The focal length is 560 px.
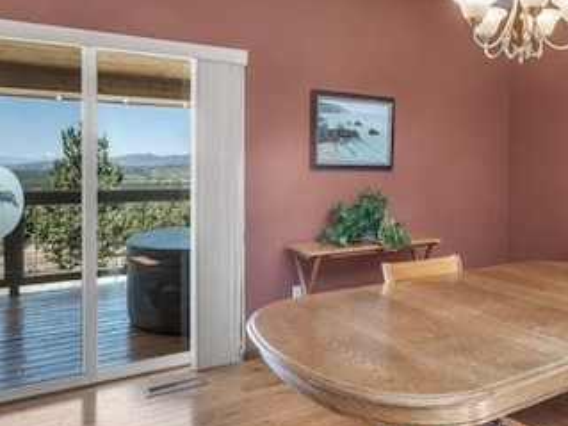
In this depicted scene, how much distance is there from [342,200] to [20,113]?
206cm

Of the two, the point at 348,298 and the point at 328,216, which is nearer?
the point at 348,298

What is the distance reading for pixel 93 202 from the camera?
3460mm

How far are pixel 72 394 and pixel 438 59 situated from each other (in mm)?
3430

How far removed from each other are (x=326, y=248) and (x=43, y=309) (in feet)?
5.55

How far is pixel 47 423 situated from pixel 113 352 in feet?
2.09

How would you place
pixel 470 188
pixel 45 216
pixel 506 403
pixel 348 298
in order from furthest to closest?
pixel 470 188
pixel 45 216
pixel 348 298
pixel 506 403

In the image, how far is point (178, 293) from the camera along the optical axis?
3846 mm

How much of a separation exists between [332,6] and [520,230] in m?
2.48

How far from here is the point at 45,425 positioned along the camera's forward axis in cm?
308

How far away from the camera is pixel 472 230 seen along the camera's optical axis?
15.2 ft

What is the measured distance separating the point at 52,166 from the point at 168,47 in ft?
3.10

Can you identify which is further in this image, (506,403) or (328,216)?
(328,216)

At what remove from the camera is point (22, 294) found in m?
3.57

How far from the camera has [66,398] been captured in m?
3.40

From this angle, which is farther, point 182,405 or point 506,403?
point 182,405

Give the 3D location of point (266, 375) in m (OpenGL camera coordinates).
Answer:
(-0.08, -0.99, -3.58)

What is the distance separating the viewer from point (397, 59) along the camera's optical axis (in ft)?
13.8

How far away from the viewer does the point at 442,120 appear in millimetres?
4432

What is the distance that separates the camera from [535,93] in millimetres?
4402

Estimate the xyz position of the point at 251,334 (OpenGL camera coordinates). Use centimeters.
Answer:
(-9, -39, -191)

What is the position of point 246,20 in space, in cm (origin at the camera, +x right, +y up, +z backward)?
(-23, 127, -369)

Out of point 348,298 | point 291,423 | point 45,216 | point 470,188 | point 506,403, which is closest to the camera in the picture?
point 506,403
